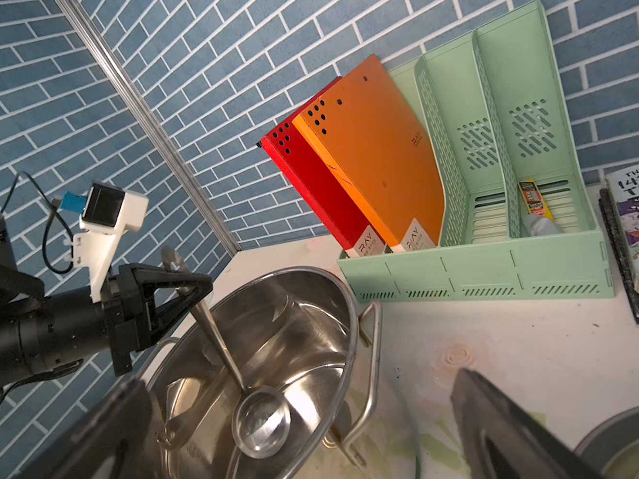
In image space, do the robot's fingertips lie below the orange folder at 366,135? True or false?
True.

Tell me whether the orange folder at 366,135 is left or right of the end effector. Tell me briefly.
Should be right.

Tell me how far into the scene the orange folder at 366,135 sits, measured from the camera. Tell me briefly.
0.464 m from the camera.

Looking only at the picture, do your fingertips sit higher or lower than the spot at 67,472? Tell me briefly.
In the picture, the fingertips appear higher than the spot at 67,472.

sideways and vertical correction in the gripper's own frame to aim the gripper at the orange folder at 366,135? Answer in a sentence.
Shift 0.102 m right and 0.040 m down.

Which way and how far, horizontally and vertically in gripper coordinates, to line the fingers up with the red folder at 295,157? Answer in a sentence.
Go 0.001 m right and 0.069 m down.

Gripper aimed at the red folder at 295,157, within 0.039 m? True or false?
False

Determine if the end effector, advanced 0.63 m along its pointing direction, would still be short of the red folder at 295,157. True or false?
False

